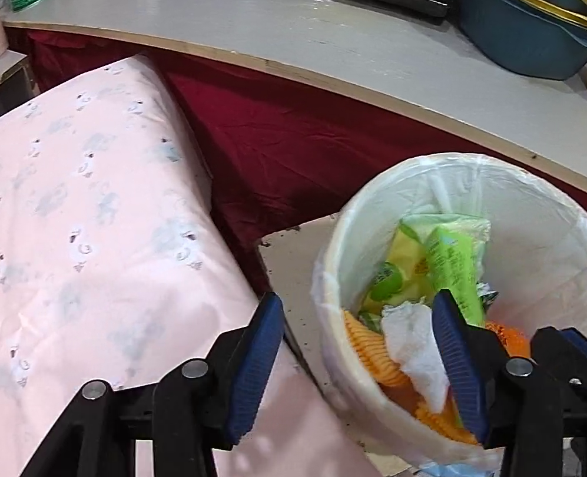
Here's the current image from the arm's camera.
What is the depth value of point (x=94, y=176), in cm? 28.4 cm
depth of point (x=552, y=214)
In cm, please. 26.2 cm
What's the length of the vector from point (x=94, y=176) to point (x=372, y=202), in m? 0.239 m
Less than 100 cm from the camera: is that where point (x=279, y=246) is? yes
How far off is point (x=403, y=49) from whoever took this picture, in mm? 358 mm
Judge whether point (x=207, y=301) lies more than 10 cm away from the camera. yes
